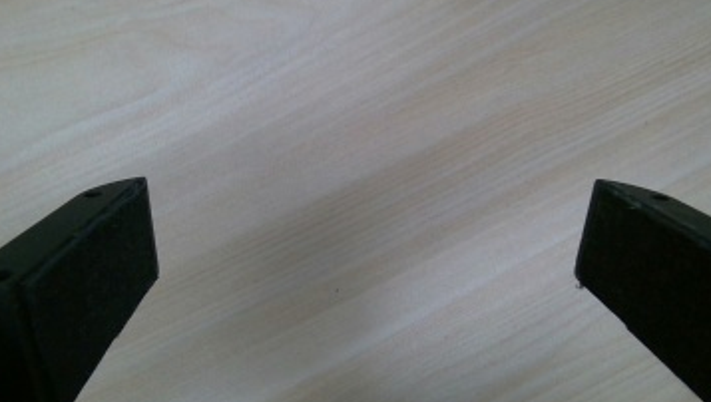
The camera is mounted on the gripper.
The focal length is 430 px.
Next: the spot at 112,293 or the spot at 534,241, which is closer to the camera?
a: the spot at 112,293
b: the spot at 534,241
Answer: a: the spot at 112,293
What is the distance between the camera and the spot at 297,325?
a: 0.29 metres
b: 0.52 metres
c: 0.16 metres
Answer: c: 0.16 metres
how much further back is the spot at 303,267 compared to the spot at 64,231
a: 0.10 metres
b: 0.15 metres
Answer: a: 0.10 metres
